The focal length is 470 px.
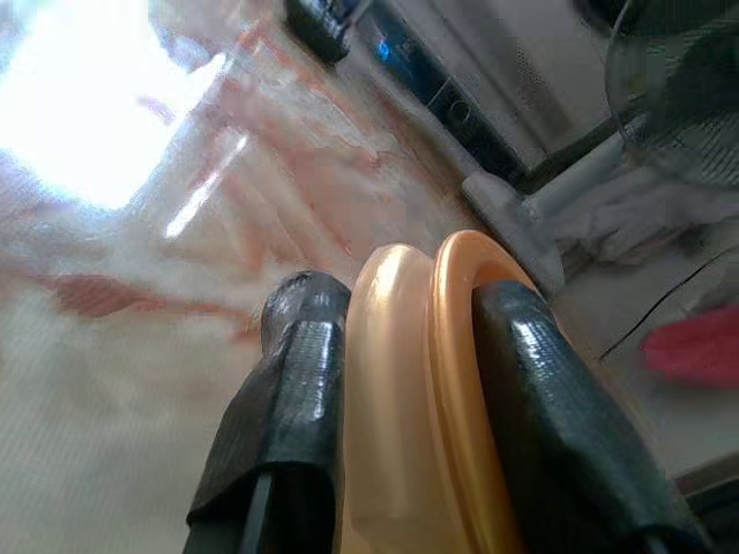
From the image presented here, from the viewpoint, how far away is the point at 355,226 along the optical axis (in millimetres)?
307

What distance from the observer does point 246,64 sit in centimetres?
33.5

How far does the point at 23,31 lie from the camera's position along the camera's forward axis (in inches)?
6.99

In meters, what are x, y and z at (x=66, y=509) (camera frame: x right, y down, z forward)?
(-0.072, 0.054, 0.107)

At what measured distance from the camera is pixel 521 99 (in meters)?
0.928

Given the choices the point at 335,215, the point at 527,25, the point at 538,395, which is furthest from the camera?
the point at 527,25

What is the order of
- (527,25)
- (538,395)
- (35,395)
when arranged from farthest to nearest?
(527,25) → (35,395) → (538,395)

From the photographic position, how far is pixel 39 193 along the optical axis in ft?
0.462

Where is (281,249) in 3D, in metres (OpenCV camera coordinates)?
(-0.045, -0.013, 0.227)

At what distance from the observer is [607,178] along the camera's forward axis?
2.446ft

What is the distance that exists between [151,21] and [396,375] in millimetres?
279

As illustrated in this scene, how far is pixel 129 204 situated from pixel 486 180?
2.040 feet

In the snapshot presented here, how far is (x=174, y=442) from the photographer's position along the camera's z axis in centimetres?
13.5

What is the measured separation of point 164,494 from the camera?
4.97 inches

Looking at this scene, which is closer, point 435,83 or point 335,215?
point 335,215

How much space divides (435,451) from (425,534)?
1.1cm

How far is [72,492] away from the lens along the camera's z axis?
0.361ft

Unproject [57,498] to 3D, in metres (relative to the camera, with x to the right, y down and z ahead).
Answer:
(-0.074, 0.051, 0.107)

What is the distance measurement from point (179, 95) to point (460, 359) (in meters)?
0.224

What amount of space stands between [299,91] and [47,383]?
0.328 m

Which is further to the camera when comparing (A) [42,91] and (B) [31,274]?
(A) [42,91]

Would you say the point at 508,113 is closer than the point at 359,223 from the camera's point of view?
No

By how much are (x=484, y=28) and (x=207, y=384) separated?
88.5cm
